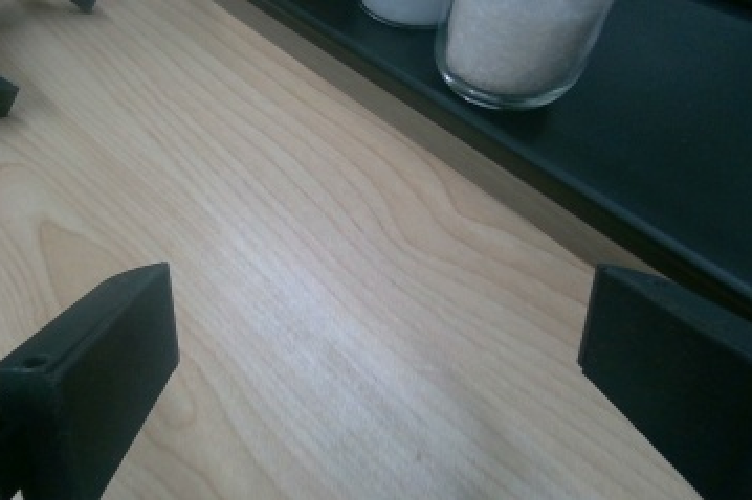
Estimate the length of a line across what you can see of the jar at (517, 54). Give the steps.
Real size ~ 5.0 cm
Opposite edges: (436, 54), (587, 54)
Apparent size = 587 - 436 = 151 px
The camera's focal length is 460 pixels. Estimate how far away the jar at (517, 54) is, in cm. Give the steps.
Distance from the camera = focal length * real size / apparent size = 460 * 5.0 / 151 = 15.2 cm
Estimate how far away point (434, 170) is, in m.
0.169
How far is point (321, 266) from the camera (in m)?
0.145
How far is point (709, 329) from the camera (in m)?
0.066
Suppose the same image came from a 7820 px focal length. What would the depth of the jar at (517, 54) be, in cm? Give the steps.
Distance from the camera = focal length * real size / apparent size = 7820 * 5.0 / 151 = 258.9 cm
